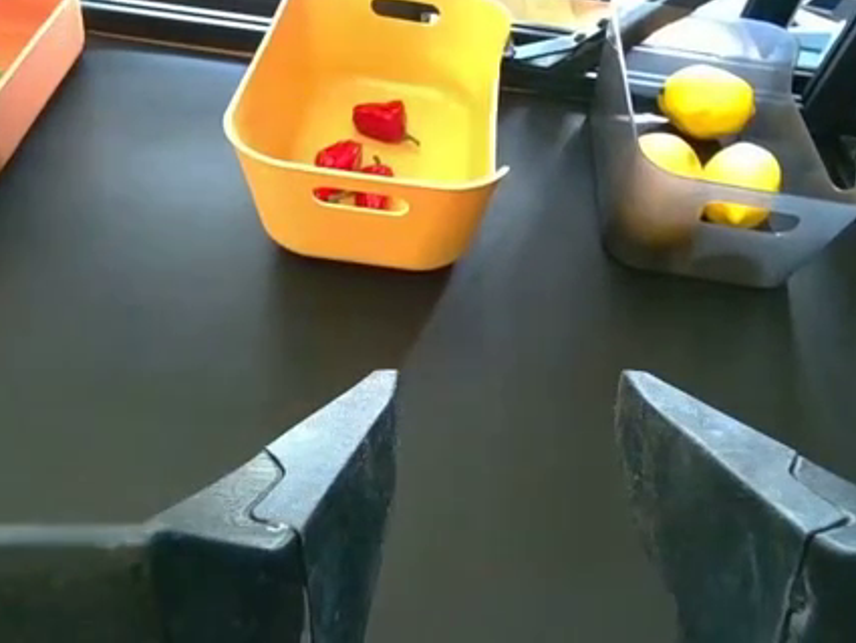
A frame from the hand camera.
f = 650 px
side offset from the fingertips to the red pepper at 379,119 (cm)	6.1 to the left
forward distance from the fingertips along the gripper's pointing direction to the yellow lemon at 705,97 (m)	0.380
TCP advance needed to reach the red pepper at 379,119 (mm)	344
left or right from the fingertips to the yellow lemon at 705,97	right
